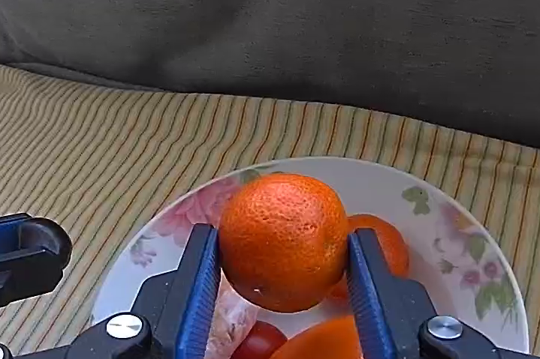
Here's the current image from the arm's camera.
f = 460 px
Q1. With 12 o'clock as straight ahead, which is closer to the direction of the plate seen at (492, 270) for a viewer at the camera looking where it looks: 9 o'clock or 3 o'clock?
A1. 3 o'clock

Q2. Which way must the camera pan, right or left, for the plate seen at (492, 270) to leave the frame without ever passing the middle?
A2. left

